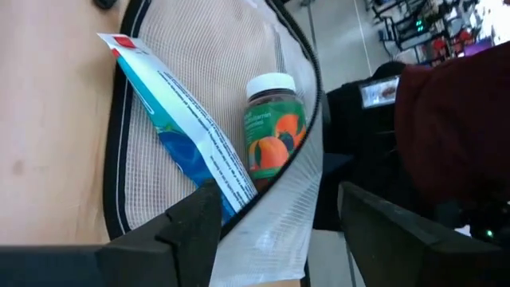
After turning the image a quarter turn clockwise, would the blue-and-white packet @ x=187, y=151 sit below or above the small orange-labelled bottle @ x=272, y=131?
(a) below
(b) above
=> b
Hauling the blue-and-white packet @ x=187, y=151 over to the small orange-labelled bottle @ x=272, y=131, which side of the blue-and-white packet @ x=187, y=151 is the trailing side, left or right?
(a) left
(b) right
=> a
